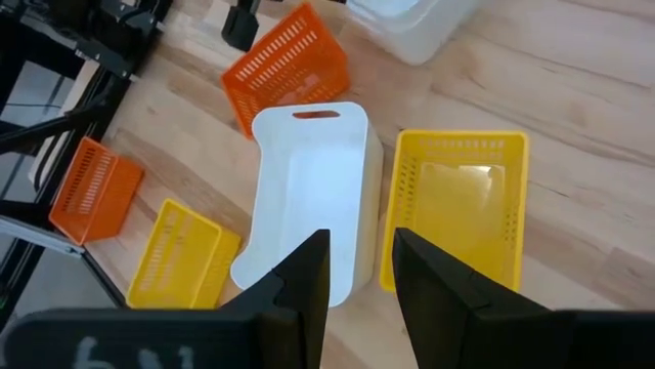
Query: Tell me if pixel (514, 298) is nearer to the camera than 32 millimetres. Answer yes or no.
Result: No.
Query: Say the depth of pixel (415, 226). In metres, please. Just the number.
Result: 0.364
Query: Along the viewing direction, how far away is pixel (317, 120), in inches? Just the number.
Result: 15.0
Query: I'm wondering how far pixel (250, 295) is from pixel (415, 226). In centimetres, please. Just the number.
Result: 31.8
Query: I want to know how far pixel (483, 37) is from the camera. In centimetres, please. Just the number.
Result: 37.0
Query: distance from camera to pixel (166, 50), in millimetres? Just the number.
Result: 613
